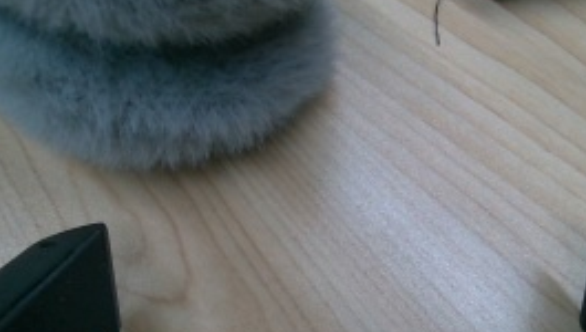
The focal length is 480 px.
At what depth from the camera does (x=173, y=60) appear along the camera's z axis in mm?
98

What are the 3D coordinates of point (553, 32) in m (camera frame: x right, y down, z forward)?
(0.072, -0.037, 0.133)

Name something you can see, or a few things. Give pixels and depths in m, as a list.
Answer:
- stacked mittens (124, 38): 0.087 m

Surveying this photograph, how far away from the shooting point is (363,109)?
12.1 cm

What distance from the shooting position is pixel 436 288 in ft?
0.32

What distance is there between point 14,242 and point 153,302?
0.114 ft

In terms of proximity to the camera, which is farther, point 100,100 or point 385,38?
point 385,38

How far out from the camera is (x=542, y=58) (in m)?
0.13

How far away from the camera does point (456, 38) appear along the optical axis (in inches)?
5.22

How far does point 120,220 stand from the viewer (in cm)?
10.6

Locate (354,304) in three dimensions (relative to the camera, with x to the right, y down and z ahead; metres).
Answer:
(0.013, 0.028, 0.095)

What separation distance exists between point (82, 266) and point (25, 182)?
5.1 centimetres

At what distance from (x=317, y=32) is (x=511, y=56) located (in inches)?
2.17

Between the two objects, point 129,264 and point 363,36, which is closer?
point 129,264

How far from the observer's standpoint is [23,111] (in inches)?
4.21

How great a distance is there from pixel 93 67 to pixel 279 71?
0.122 ft

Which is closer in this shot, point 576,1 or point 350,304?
point 350,304

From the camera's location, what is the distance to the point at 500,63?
0.13 metres
